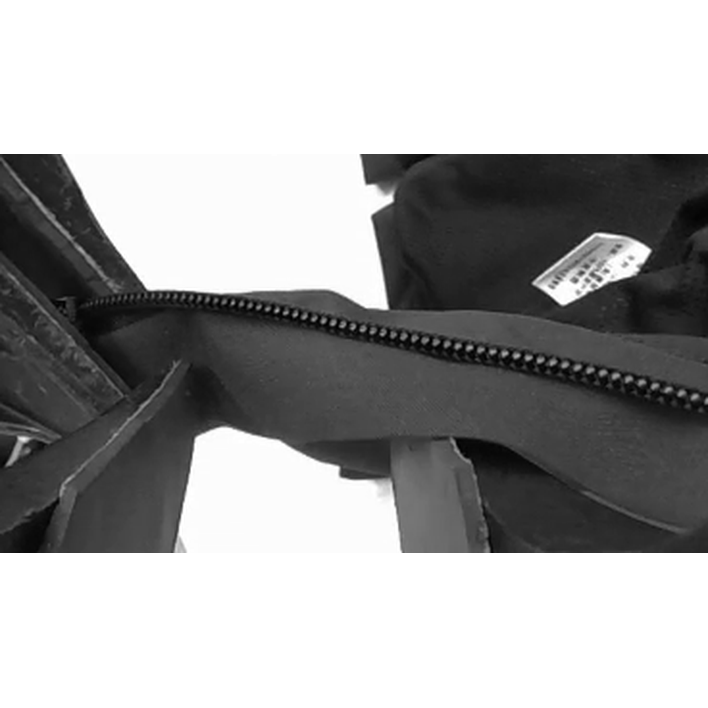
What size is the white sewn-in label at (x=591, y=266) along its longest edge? 39mm
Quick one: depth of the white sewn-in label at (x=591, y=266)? 273mm
